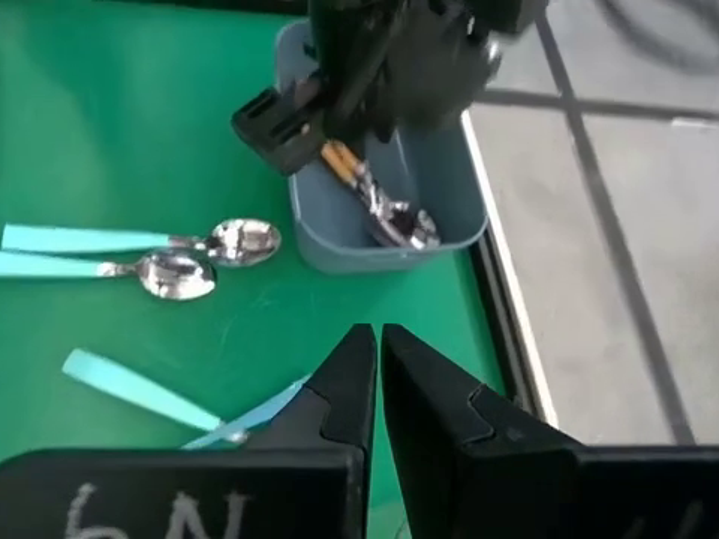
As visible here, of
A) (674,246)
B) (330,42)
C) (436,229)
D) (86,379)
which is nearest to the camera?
(330,42)

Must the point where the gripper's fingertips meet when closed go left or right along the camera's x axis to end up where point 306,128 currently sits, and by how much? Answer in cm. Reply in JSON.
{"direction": "left", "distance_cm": 3.7}

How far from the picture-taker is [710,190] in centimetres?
186.3

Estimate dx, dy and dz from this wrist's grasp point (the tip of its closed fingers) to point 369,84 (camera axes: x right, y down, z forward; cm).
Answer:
(-0.1, -12.3, 16.6)

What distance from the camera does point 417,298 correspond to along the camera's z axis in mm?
415

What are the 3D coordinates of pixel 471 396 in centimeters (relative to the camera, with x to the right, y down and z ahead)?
(1.6, 1.9, 7.3)

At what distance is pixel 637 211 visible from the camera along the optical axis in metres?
1.712

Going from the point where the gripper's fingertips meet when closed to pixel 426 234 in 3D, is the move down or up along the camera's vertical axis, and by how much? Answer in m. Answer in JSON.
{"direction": "up", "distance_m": 0.047}

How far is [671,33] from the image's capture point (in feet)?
7.052

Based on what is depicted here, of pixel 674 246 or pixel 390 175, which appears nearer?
pixel 390 175

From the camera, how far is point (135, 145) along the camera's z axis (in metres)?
0.388

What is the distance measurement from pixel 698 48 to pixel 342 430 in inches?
108.72

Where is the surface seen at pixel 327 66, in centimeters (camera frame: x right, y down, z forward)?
(-1.9, -11.8, 28.2)

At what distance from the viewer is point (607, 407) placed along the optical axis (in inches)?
55.50

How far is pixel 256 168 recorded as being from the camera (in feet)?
1.351

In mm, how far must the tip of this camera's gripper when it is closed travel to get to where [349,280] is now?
293

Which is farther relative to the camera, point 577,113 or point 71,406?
point 577,113

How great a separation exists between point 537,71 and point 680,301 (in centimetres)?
95.1

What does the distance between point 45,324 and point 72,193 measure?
10.2 centimetres

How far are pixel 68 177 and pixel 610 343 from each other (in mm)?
1520

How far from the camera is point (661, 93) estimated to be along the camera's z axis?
6.516ft

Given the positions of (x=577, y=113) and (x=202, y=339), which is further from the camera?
(x=577, y=113)

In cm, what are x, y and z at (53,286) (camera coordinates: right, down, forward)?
(-21.7, 1.2, 33.4)

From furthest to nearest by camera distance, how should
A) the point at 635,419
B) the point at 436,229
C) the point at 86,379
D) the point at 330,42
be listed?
the point at 635,419 > the point at 436,229 > the point at 86,379 > the point at 330,42

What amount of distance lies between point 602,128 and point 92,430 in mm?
1947

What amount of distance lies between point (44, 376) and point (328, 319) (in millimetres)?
201

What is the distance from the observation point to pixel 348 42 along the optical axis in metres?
0.262
